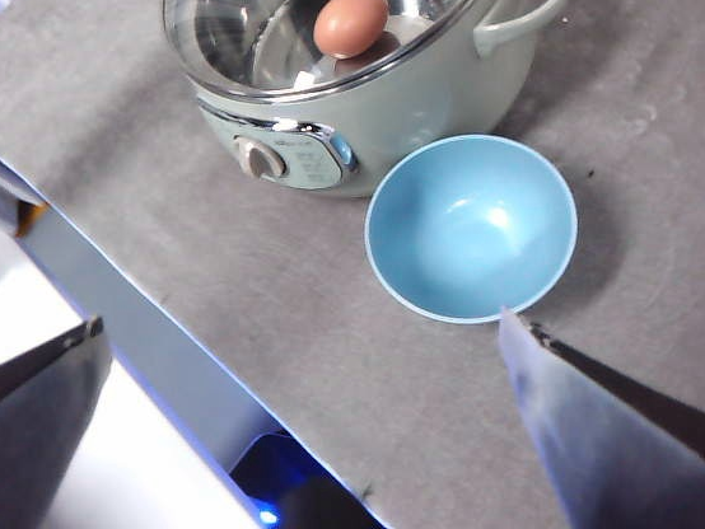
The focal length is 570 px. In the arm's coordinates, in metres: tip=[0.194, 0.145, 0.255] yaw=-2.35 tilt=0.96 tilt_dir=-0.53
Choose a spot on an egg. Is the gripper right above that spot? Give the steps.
Egg: pixel (350, 22)
Going straight down, the gripper lands at: (446, 479)
Gap right in the picture ≈ -0.022 m
Gap up in the picture ≈ 0.284 m
Picture right, in the arm's axes = (cos(yaw), sin(yaw)) = (cos(-2.35), sin(-2.35)) = (-0.703, -0.711)
Picture up, in the arm's axes = (-sin(yaw), cos(yaw)) = (0.711, -0.703)
Move = gap right × picture right + gap up × picture up = -0.022 × (-0.703, -0.711) + 0.284 × (0.711, -0.703) = (0.217, -0.184) m
Goal = tip + move = (0.194, 0.145) + (0.217, -0.184) = (0.411, -0.039) m
Length of the move = √(0.217² + (-0.184)²) = 0.285 m
Lined up (within 0.02 m)? 0.285 ≥ 0.02, so no
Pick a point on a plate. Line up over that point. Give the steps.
Plate: pixel (472, 228)
Going straight down, the gripper lands at: (446, 479)
Gap right in the picture ≈ 0.038 m
Gap up in the picture ≈ 0.153 m
Picture right, in the arm's axes = (cos(yaw), sin(yaw)) = (cos(-2.35), sin(-2.35)) = (-0.703, -0.711)
Picture up, in the arm's axes = (-sin(yaw), cos(yaw)) = (0.711, -0.703)
Move = gap right × picture right + gap up × picture up = 0.038 × (-0.703, -0.711) + 0.153 × (0.711, -0.703) = (0.082, -0.135) m
Goal = tip + move = (0.194, 0.145) + (0.082, -0.135) = (0.276, 0.010) m
Length of the move = √(0.082² + (-0.135)²) = 0.158 m
Lined up before the move (within 0.02 m)? 0.158 ≥ 0.02, so no
